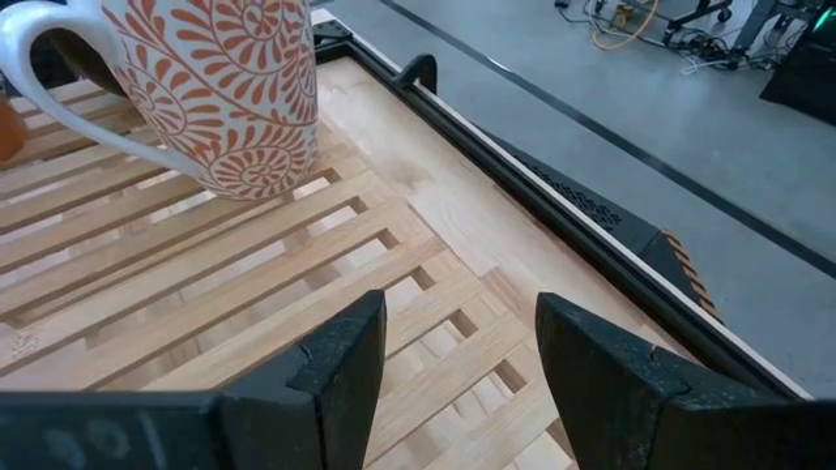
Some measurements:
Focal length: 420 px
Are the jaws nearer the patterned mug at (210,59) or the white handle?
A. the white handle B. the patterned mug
B
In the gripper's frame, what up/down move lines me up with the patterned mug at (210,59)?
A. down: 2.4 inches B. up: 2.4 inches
B
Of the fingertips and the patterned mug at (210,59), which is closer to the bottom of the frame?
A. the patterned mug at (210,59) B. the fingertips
B
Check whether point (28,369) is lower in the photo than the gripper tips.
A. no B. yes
B
